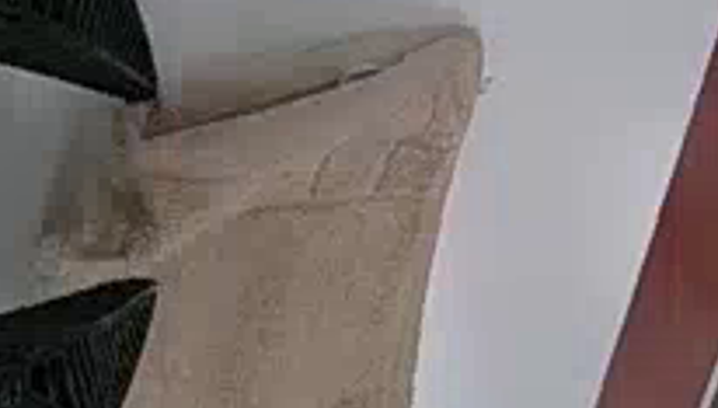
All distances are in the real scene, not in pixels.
spatial distance pixel 681,333 to pixel 650,329 = 26cm
dist pixel 503,228 to pixel 688,256 = 227cm
pixel 503,228 camera range = 37cm
distance pixel 399,392 to pixel 562,228 = 13cm
sensor-to-pixel 399,392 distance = 37cm
pixel 681,333 depth (from camera) = 262cm
nearer of pixel 524,399 and pixel 688,256 = pixel 524,399
